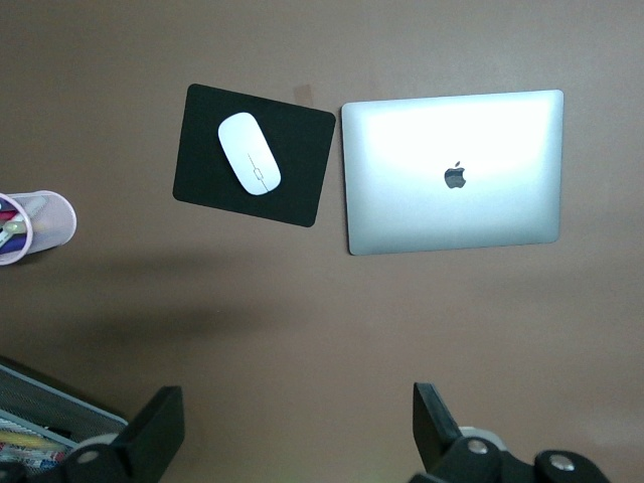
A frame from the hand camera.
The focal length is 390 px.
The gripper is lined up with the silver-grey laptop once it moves 17.8 centimeters right and 12.9 centimeters up.
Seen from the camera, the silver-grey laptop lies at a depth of 54.2 centimeters.
